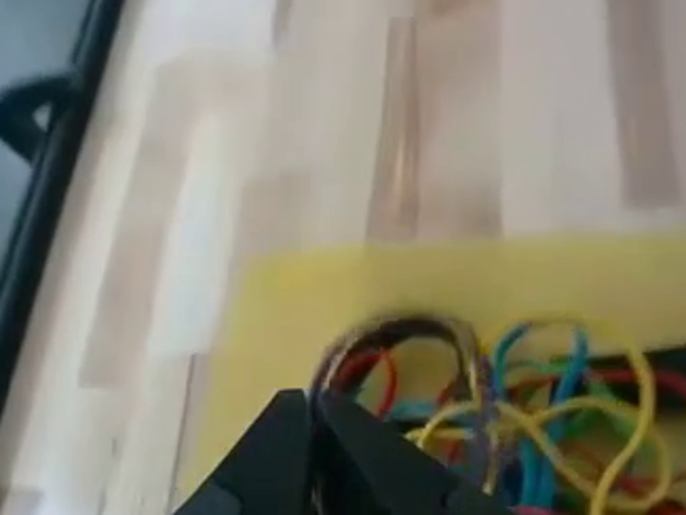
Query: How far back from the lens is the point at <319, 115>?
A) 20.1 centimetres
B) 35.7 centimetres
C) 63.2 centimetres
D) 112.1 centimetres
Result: B
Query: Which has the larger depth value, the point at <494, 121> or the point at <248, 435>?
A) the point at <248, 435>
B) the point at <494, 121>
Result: B
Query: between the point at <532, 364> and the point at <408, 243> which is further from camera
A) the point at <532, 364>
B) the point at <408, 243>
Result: B
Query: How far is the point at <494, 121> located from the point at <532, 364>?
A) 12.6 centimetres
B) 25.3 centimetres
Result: A
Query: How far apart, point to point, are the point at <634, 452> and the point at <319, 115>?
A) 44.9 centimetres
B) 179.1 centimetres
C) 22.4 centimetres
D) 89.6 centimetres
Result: C
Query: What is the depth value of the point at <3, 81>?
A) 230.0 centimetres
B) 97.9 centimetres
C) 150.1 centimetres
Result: A
